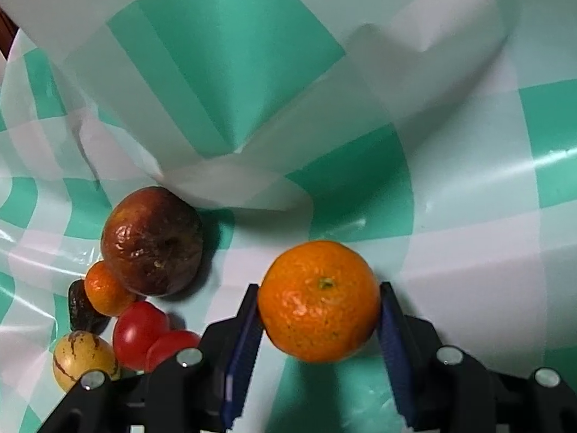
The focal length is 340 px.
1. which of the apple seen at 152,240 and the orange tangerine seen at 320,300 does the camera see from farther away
The apple
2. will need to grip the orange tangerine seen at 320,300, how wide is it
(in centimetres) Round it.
4 cm
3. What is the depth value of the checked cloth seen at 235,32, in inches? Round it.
3 in
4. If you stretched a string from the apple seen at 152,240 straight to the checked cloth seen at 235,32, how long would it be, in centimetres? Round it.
12 cm
